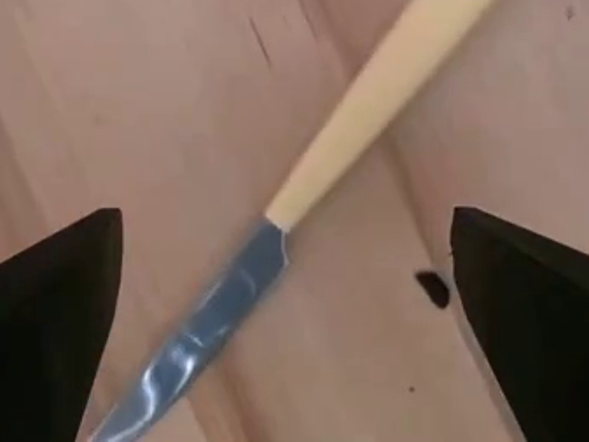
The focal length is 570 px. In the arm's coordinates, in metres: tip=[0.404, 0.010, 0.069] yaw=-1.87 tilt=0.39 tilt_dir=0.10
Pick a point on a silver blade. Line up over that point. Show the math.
Silver blade: at (256, 268)
Where the gripper would land: (307, 203)
Gap right in the image ~ -0.018 m
Gap up in the image ~ -0.021 m
Image right, in the arm's axes = (cos(yaw), sin(yaw)) = (cos(-1.87), sin(-1.87)) = (-0.295, -0.956)
Image up, in the arm's axes = (-sin(yaw), cos(yaw)) = (0.956, -0.295)
Move = gap right * image right + gap up * image up = -0.018 * (-0.295, -0.956) + (-0.021) * (0.956, -0.295) = (-0.015, 0.023) m
Goal = tip + move = (0.404, 0.010) + (-0.015, 0.023) = (0.389, 0.033) m
Distance to move = sqrt((-0.015)**2 + 0.023**2) = 0.027 m
Lined up already (within 0.02 m)? 0.027 >= 0.02, so no
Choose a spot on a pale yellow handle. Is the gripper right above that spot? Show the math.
Pale yellow handle: at (450, 2)
Where the gripper would land: (307, 203)
Gap right in the image ~ 0.042 m
Gap up in the image ~ 0.060 m
Image right, in the arm's axes = (cos(yaw), sin(yaw)) = (cos(-1.87), sin(-1.87)) = (-0.295, -0.956)
Image up, in the arm's axes = (-sin(yaw), cos(yaw)) = (0.956, -0.295)
Move = gap right * image right + gap up * image up = 0.042 * (-0.295, -0.956) + 0.060 * (0.956, -0.295) = (0.045, -0.058) m
Goal = tip + move = (0.404, 0.010) + (0.045, -0.058) = (0.449, -0.048) m
Distance to move = sqrt(0.045**2 + (-0.058)**2) = 0.073 m
Lined up (within 0.02 m)? 0.073 >= 0.02, so no
